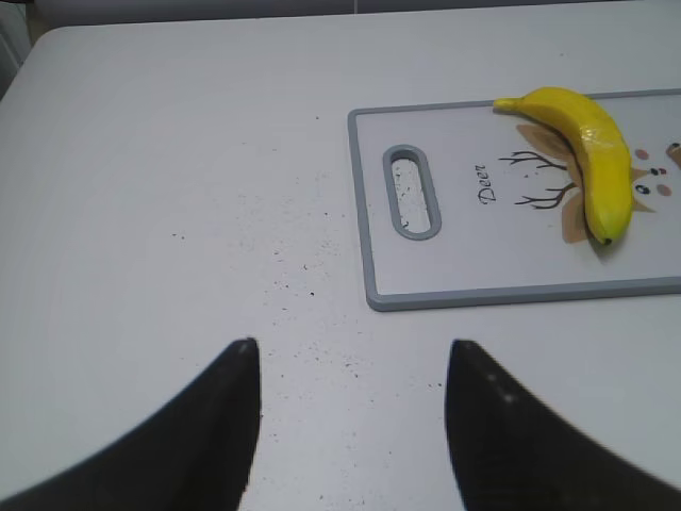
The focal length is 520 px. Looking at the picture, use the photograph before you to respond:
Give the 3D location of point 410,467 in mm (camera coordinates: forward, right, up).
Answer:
(312, 39, -135)

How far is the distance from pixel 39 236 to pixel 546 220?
41.1 centimetres

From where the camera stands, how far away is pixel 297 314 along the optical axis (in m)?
0.380

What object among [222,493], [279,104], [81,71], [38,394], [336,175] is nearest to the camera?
[222,493]

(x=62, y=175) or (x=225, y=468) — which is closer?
(x=225, y=468)

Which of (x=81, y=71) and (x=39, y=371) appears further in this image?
(x=81, y=71)

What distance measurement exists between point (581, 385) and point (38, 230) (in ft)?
1.408

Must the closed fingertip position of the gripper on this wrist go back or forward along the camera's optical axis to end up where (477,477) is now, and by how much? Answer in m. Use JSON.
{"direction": "back", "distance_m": 0.023}

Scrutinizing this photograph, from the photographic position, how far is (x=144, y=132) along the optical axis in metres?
0.510

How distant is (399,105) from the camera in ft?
1.713

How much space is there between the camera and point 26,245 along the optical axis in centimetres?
42.6

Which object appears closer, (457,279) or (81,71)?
(457,279)

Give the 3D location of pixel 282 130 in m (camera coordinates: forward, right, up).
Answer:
(0.507, -0.060, 0.107)

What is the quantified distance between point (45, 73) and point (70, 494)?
0.627 meters

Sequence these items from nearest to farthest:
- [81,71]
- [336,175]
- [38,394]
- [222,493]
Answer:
1. [222,493]
2. [38,394]
3. [336,175]
4. [81,71]

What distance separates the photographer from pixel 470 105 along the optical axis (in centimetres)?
51.7

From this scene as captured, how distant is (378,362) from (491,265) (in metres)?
0.115

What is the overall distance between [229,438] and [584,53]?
1.981 ft

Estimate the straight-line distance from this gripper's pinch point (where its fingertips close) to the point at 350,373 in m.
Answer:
0.237

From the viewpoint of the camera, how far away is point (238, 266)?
407mm

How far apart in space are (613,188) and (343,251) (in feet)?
0.690

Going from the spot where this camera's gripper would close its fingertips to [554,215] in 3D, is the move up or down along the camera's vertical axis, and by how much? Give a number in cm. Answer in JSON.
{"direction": "up", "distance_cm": 5.3}

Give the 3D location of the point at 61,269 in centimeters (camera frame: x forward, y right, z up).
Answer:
(41.0, -22.0, -2.3)

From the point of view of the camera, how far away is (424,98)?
532mm

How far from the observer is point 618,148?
42.3cm

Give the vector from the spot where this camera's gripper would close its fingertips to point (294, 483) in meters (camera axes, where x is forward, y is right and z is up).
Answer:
(0.189, -0.032, -0.110)

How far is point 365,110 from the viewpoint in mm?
515
